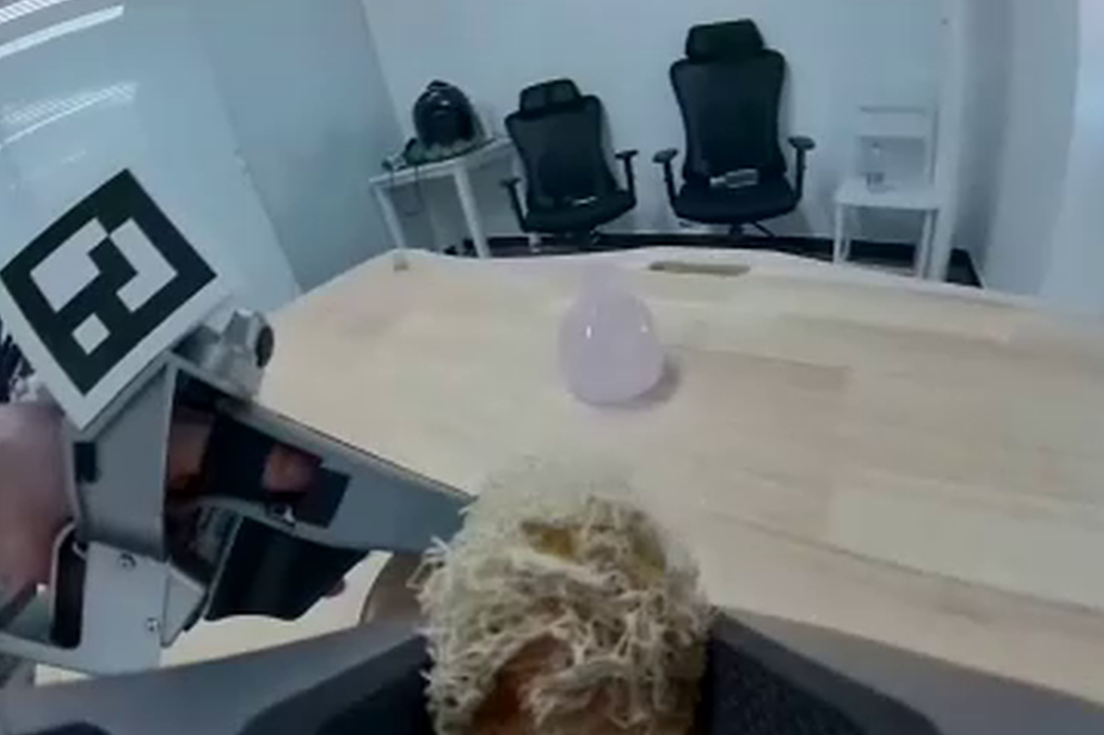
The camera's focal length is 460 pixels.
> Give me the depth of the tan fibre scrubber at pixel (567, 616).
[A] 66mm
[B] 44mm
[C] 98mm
[A] 66mm
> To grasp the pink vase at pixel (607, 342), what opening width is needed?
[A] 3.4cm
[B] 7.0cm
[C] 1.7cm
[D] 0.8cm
[B] 7.0cm
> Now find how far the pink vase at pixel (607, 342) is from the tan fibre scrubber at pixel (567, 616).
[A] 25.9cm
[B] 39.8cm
[A] 25.9cm
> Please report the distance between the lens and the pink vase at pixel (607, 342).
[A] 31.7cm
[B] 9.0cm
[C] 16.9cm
[A] 31.7cm
